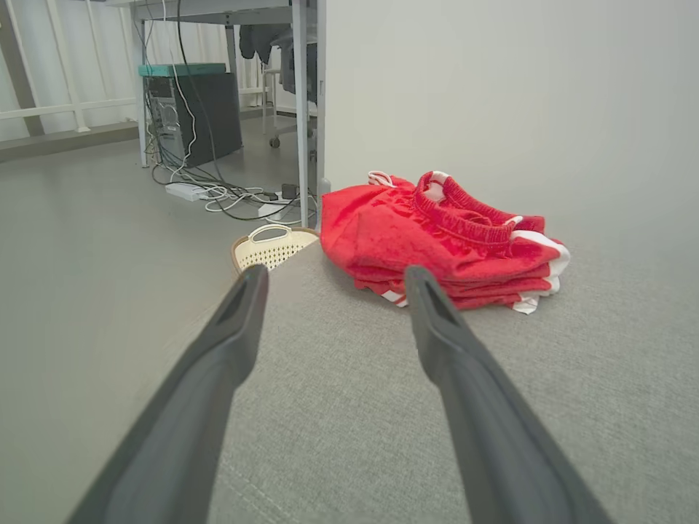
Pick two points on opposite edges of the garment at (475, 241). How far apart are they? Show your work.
Physical span ≈ 23.2 cm
Opposite edges: (319, 233), (566, 247)
Span in pixels = √((566 − 319)² + (247 − 233)²) = 247 px
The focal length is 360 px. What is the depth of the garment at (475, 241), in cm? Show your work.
Depth = focal length × physical span / span in pixels = 360 × 23.2 / 247 = 33.8 cm
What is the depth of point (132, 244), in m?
1.214
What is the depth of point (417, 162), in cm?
91.5
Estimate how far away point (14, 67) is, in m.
1.791
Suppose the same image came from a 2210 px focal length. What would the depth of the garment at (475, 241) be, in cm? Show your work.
Depth = focal length × physical span / span in pixels = 2210 × 23.2 / 247 = 207.6 cm
